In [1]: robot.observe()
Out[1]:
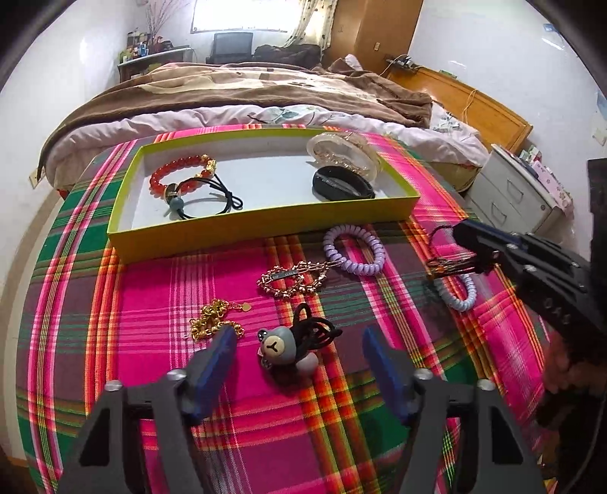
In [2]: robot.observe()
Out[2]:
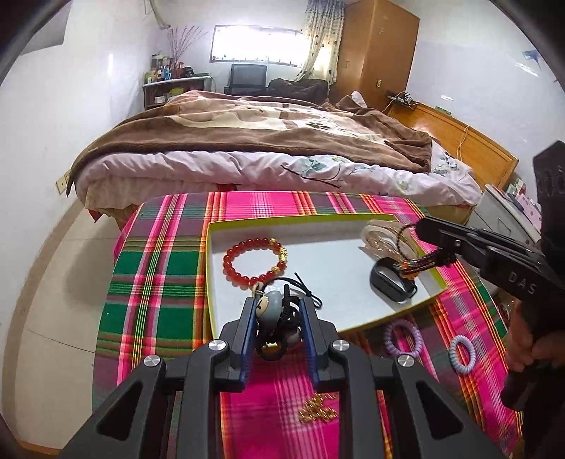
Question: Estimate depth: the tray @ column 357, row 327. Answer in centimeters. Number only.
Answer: 17.3

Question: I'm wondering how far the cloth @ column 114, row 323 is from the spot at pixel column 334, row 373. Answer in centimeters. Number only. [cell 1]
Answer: 14.9

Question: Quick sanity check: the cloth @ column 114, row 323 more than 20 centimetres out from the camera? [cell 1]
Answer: No

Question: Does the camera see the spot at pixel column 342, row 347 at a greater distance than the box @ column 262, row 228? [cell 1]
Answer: No

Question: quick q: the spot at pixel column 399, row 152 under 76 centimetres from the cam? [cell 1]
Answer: Yes

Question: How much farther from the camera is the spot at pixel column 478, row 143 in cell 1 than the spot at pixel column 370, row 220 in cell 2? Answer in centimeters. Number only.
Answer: 51.6

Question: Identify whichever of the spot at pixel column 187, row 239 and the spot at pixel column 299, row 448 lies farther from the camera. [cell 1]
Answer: spot at pixel column 187, row 239

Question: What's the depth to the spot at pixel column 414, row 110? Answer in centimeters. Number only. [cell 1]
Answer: 90.9

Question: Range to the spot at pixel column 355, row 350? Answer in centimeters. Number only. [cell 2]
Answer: 7.4

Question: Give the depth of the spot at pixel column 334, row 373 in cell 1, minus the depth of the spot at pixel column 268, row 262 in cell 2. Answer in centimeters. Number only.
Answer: -12.3

